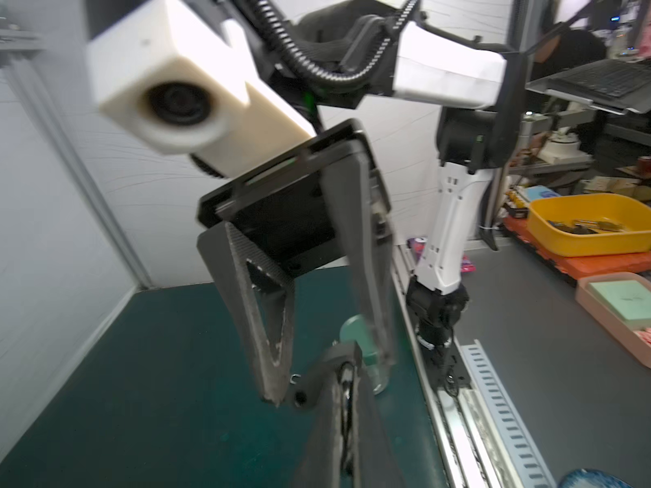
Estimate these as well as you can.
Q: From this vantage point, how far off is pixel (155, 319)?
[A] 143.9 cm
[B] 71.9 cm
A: [B]
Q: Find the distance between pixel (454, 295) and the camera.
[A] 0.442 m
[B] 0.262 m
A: [A]
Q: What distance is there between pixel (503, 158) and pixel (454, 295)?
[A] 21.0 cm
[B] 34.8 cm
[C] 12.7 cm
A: [A]
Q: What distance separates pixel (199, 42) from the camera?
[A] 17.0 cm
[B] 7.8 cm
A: [B]
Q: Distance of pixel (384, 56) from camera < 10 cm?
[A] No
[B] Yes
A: [A]
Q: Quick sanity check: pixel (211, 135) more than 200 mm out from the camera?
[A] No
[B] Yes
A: [A]
